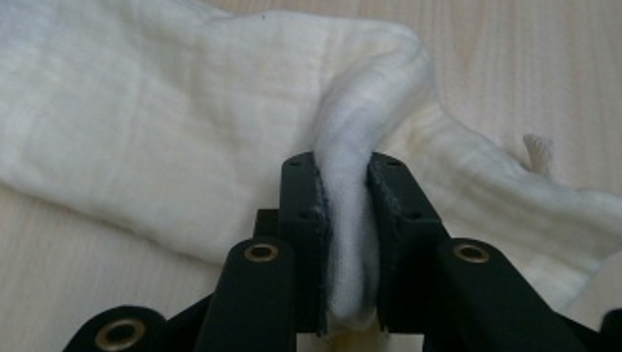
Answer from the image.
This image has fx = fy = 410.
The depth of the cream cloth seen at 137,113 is 4 inches.
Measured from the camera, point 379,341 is 4 inches away.
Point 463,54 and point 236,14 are 3 inches apart.
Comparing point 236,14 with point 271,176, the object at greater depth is point 236,14.
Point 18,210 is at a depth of 4 inches.
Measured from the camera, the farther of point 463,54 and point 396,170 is point 463,54.
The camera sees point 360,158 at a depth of 4 inches.
